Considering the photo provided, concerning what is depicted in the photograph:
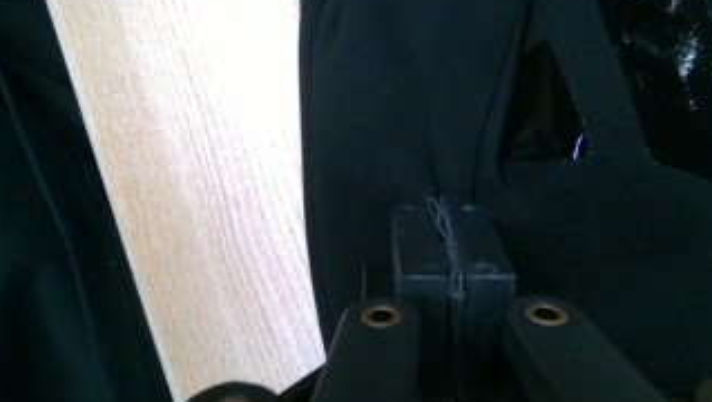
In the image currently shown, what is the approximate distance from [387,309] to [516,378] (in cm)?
2.2

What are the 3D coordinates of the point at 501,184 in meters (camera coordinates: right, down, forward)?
(0.029, -0.003, 0.094)

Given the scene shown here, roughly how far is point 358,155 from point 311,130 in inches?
1.16

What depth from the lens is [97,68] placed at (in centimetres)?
14.9

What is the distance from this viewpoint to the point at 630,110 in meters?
0.09

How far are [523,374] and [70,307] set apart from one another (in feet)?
0.50

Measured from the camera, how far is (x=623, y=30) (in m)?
0.09

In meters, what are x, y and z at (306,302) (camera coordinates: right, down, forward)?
(-0.012, 0.026, 0.126)

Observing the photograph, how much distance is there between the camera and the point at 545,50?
0.305 ft

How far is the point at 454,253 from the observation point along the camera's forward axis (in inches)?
3.11

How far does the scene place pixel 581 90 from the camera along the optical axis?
91 millimetres

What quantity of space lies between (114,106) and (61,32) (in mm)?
32

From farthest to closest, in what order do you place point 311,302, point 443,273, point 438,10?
point 311,302 → point 438,10 → point 443,273

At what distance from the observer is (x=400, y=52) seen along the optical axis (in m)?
0.10

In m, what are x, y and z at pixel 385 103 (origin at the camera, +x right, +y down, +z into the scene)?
(0.006, -0.020, 0.100)

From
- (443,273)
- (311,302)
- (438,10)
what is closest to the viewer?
(443,273)

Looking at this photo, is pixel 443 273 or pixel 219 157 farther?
pixel 219 157

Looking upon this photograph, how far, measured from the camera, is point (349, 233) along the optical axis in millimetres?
104

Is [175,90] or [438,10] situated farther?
[175,90]

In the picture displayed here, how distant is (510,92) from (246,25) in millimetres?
80

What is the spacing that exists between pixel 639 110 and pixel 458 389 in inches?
2.42

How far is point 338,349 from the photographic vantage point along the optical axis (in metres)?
0.06

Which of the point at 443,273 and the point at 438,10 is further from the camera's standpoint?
the point at 438,10
